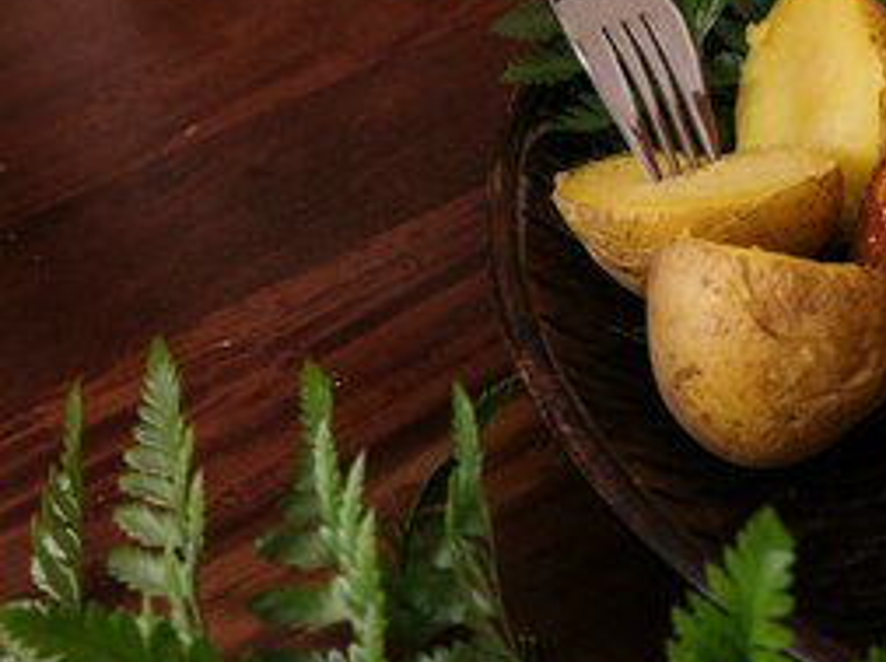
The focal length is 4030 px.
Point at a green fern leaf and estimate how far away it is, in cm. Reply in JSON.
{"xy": [159, 499], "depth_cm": 87.9}
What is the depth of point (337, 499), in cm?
85.7
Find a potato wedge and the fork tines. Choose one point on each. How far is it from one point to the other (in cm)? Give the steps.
Potato wedge: pixel (702, 204), depth ≈ 94.1 cm
Fork tines: pixel (663, 92), depth ≈ 99.5 cm
Difference across the image ≈ 2.8 cm
Depth difference = 99.5 - 94.1 = 5.4 cm
Total distance = sqrt(difference across the image^2 + depth difference^2) = sqrt(2.8^2 + 5.4^2) = 6.1 cm
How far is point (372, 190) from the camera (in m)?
1.063
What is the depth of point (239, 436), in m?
0.986
